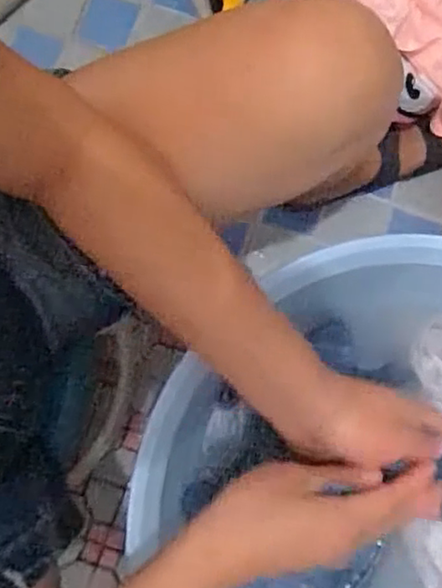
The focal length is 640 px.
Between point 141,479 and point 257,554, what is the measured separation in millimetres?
123

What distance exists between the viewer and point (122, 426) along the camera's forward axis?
2.526 ft

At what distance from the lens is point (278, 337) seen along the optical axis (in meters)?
0.38

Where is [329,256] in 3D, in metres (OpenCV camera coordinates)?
(0.081, -0.029, 0.474)

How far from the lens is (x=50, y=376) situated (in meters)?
0.49

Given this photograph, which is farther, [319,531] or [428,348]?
[428,348]

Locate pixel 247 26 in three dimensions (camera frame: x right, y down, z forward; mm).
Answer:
(15, -155, 355)

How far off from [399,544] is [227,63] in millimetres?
404

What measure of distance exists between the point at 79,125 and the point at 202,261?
10.1 centimetres

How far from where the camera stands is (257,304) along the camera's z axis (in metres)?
0.38

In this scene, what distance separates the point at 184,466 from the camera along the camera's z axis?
0.49 meters

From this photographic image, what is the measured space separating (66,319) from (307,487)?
0.711 feet

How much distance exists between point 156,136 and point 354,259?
18.2 cm

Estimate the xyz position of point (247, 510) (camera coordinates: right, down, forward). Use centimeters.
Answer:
(1.5, 11.6, 37.2)

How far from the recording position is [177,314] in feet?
1.28

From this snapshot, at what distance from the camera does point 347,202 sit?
0.80 m

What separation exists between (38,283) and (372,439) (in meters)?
0.25

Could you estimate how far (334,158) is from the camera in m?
0.38

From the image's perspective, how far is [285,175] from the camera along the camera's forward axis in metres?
0.38
